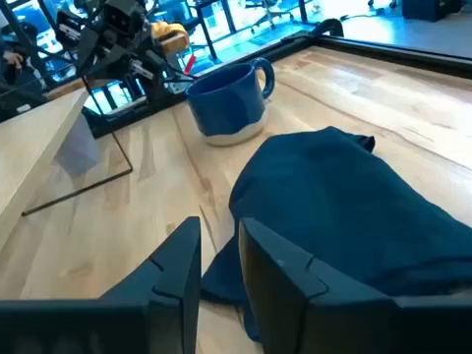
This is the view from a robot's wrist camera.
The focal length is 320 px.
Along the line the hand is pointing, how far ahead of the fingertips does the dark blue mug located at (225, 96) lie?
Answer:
About 13.5in.
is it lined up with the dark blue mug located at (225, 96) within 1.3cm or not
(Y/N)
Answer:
N
